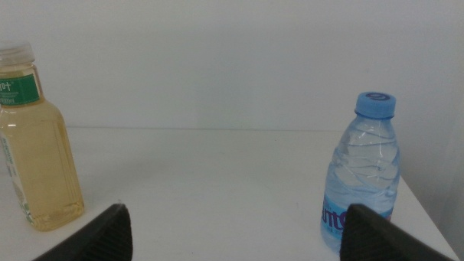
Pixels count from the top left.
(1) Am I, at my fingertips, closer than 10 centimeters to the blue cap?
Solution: no
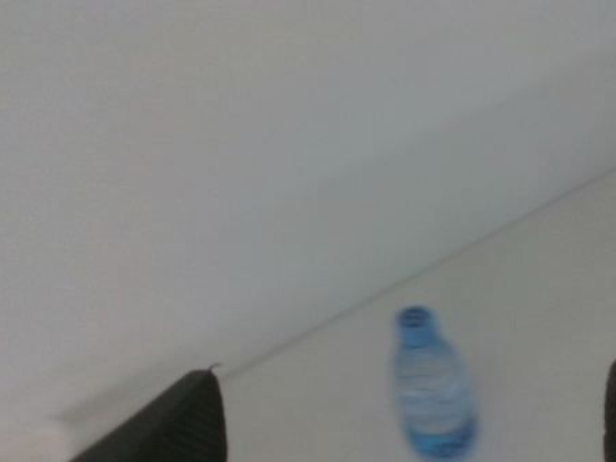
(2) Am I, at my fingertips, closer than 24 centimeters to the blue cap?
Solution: no
